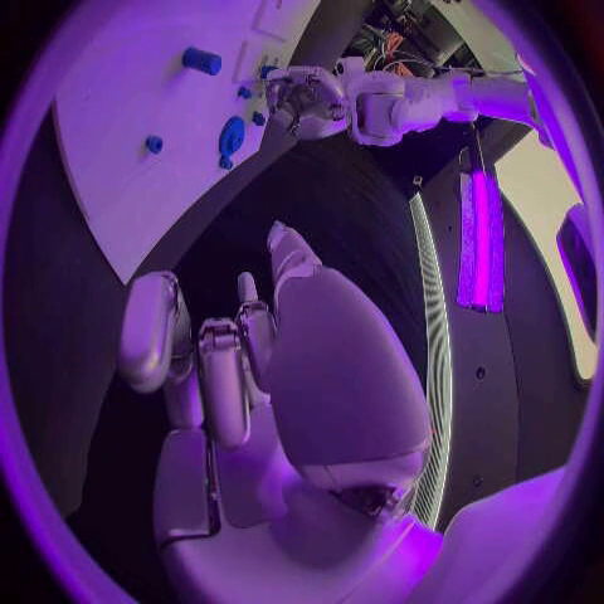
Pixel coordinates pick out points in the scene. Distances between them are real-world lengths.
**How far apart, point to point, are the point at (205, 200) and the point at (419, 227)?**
~264.8 cm

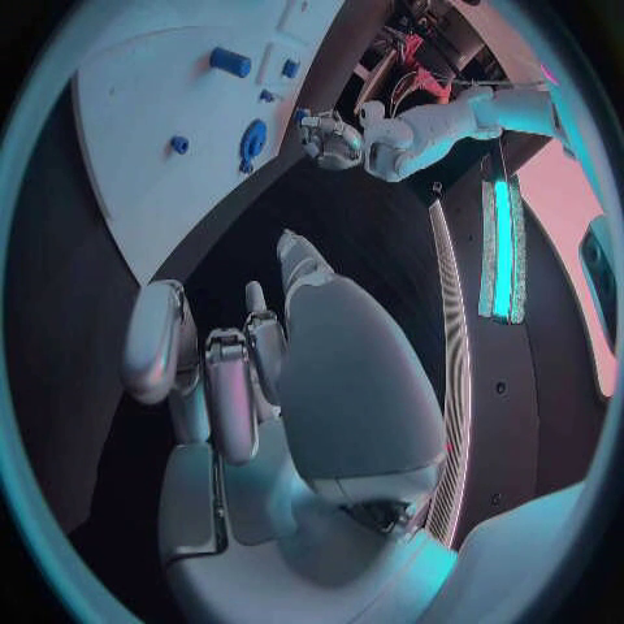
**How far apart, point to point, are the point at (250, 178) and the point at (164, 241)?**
~24.0 cm

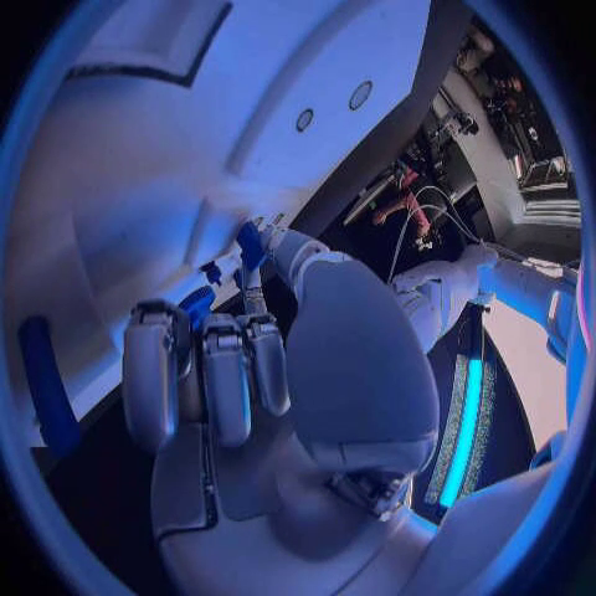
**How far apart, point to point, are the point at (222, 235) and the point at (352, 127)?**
~13.4 cm

